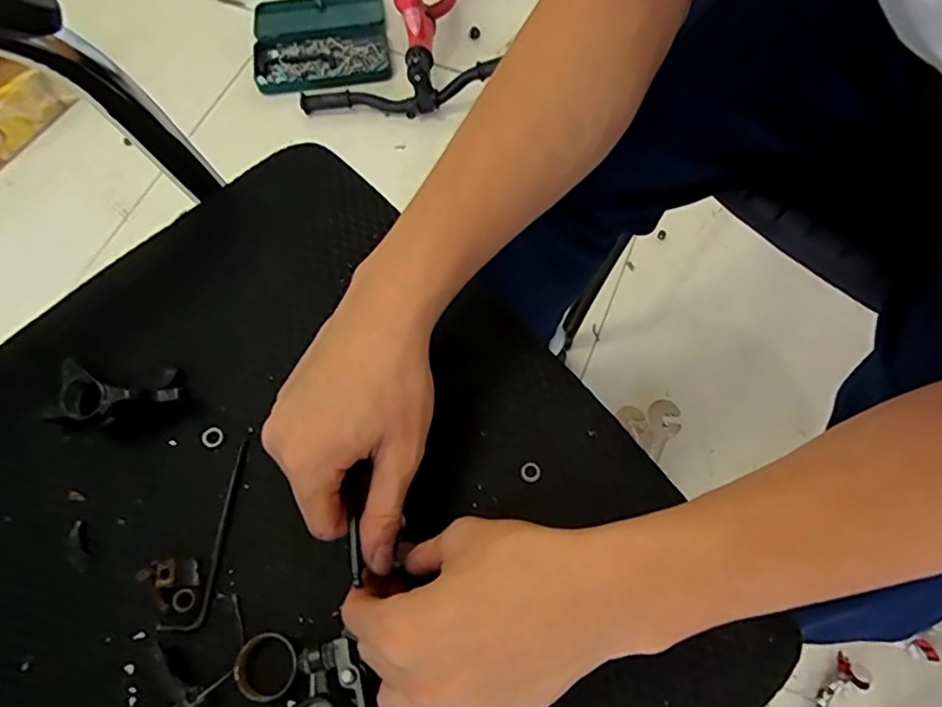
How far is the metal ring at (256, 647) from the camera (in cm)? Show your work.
Opposite edges: (266, 631), (266, 704)
Physical size ≈ 3.8 cm
Size in pixels = 704 - 631 = 73 px
Focal length ≈ 580 px
Depth = focal length * physical size / size in pixels = 580 * 3.8 / 73 = 30.2 cm
